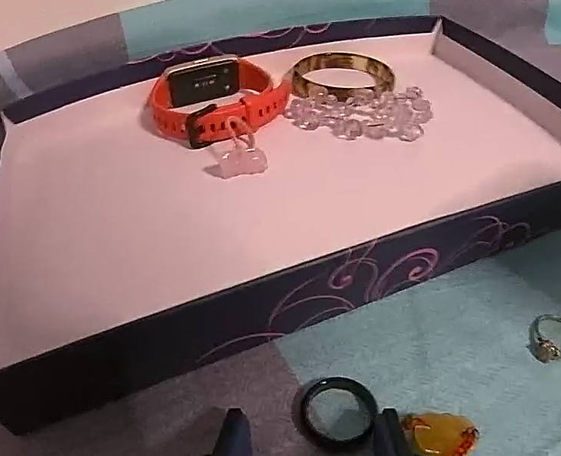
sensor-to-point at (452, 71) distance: 30.1 cm
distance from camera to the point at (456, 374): 13.3 cm
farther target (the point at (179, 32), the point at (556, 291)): the point at (179, 32)
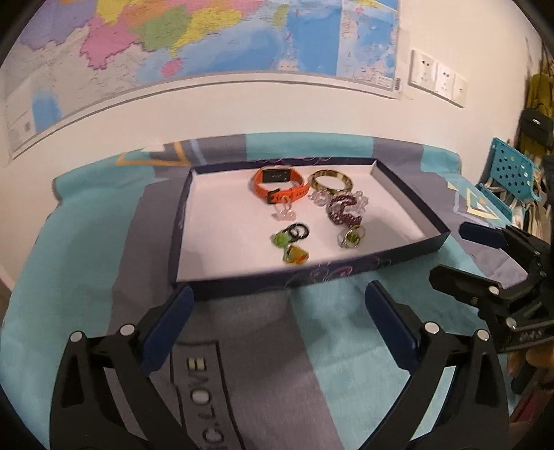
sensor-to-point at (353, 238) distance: 21.7 cm
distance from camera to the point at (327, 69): 29.2 cm
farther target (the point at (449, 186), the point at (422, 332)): the point at (449, 186)
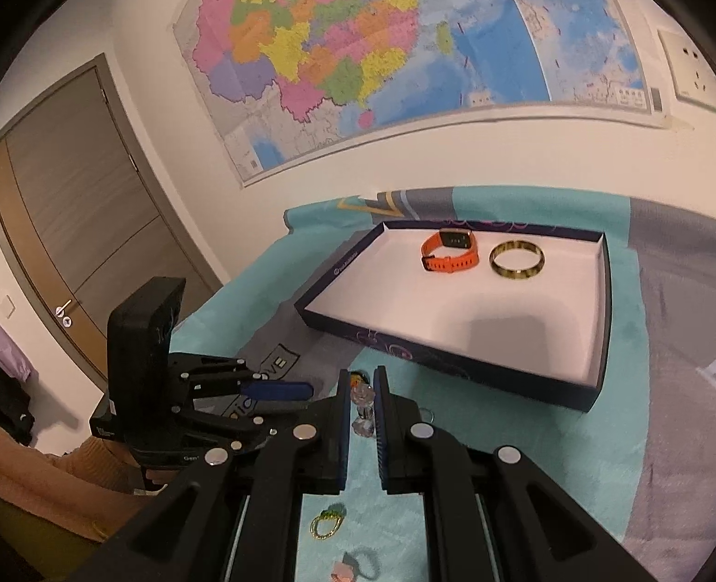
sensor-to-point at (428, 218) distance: 43.0 cm
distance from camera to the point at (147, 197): 108.4 cm
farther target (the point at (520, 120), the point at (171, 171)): the point at (171, 171)
